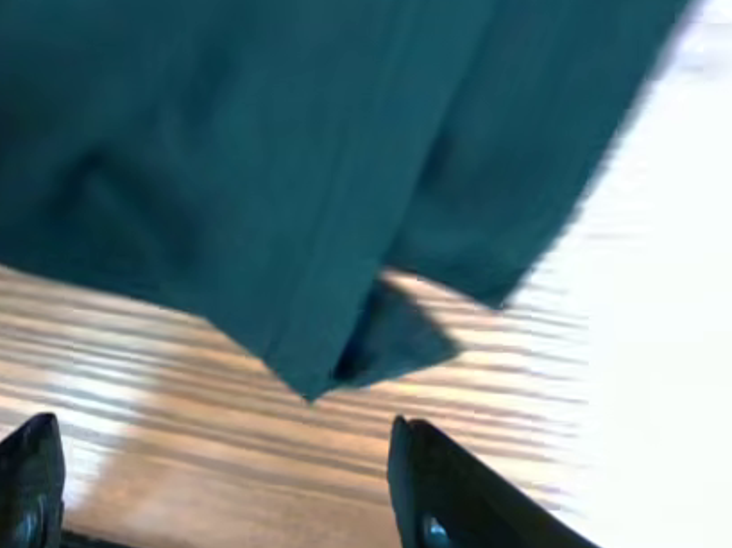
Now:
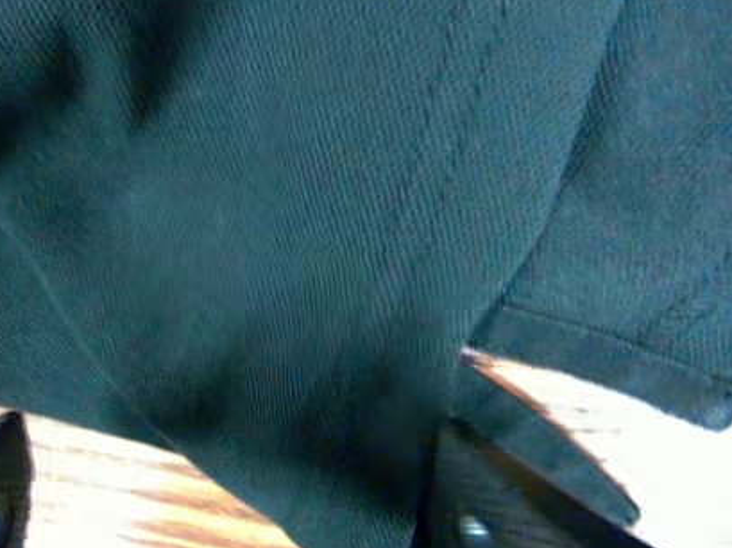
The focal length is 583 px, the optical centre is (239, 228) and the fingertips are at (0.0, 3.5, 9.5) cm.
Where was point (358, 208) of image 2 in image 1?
[306, 202]
